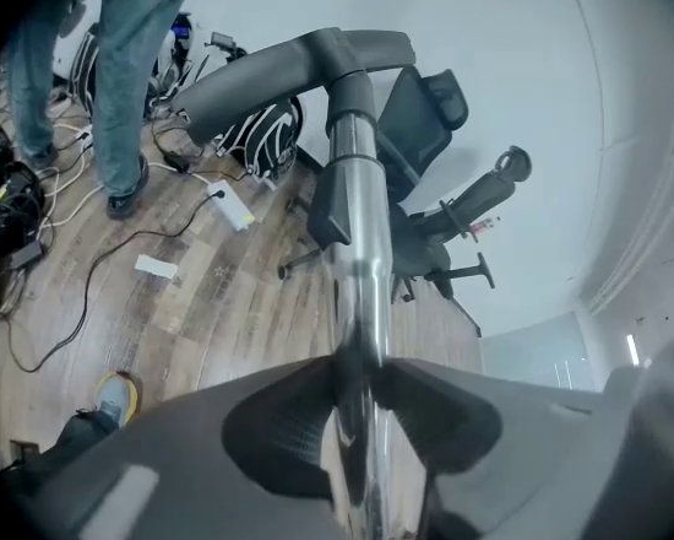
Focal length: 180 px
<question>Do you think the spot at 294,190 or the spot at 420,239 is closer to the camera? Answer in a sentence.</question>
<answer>I'd say the spot at 420,239.</answer>
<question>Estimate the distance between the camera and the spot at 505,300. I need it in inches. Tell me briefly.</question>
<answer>98in.</answer>
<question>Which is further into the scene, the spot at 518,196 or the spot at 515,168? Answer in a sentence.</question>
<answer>The spot at 518,196 is more distant.</answer>
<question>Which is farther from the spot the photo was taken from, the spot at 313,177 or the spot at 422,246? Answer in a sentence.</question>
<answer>I'd go with the spot at 313,177.</answer>
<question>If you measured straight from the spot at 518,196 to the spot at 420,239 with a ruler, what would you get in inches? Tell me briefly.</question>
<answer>About 47in apart.</answer>
